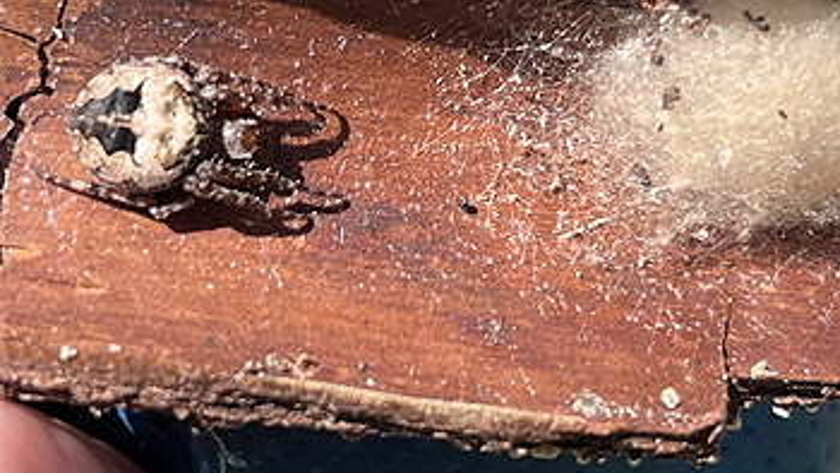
the spider seen at [198, 142] overall length (mm):
18
true distance the fluffy white egg sac seen at [757, 106] to the spider seen at [198, 142] (mm):
38
true width of the spider seen at [198, 142] (mm):
9
